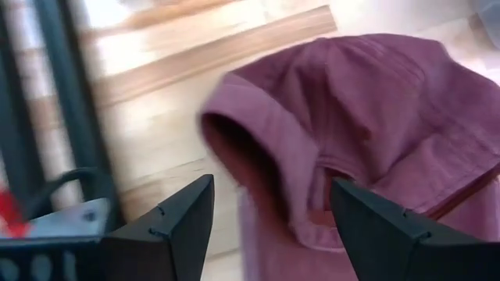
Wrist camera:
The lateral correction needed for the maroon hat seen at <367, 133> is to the right.
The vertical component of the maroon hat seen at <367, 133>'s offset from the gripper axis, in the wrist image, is 0.007 m up.
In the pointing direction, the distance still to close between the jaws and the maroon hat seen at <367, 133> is 0.054 m.
